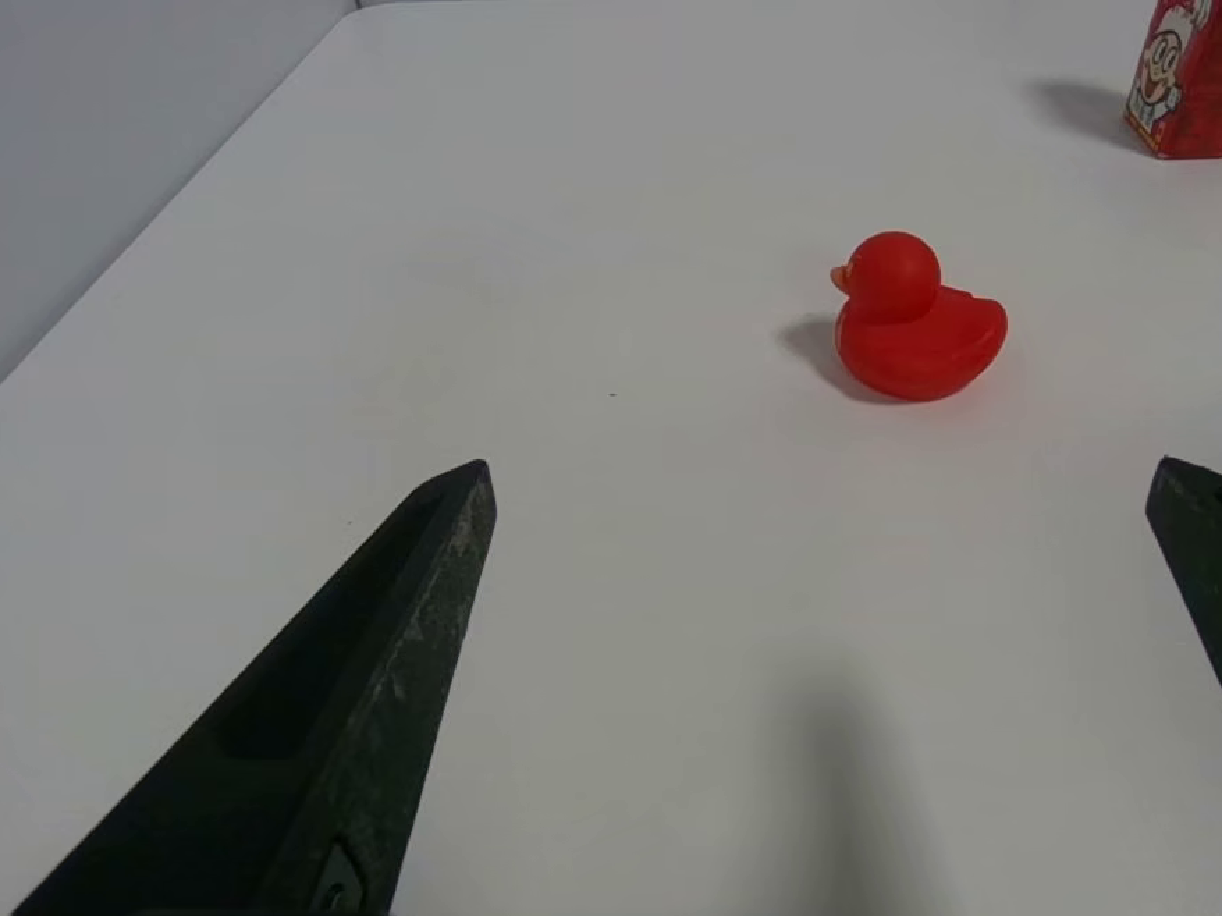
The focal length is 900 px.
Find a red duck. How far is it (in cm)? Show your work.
Position in the image: (922, 336)
Edges: (839, 267), (973, 378)
Size in pixels = sqrt((973 - 839)^2 + (378 - 267)^2) = 174 px
Actual size: about 6.1 cm
Distance from the camera = focal length * actual size / size in pixels = 900 * 6.1 / 174 = 31.6 cm
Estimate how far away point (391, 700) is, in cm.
10.8
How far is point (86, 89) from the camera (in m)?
0.405
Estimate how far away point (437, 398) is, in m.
0.332
